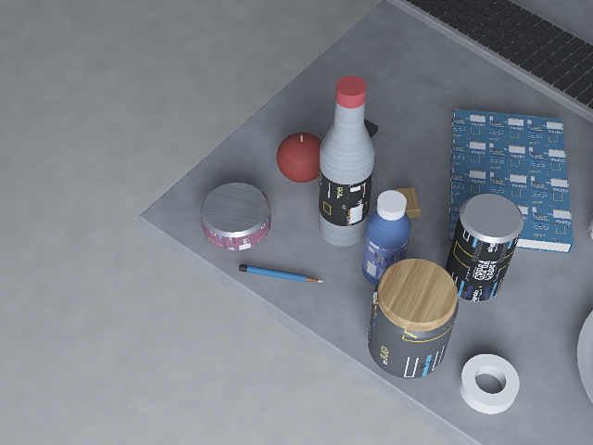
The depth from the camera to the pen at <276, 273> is 34.4 in.
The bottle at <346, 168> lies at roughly 31.3 in from the camera.
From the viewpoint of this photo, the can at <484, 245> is 30.2 in away.
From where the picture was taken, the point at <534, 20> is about 44.7 in away.
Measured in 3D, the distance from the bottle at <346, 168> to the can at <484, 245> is 6.4 in.
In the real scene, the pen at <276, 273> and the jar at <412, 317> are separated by 8.3 in, point to point.
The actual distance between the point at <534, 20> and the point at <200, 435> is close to 38.6 in.
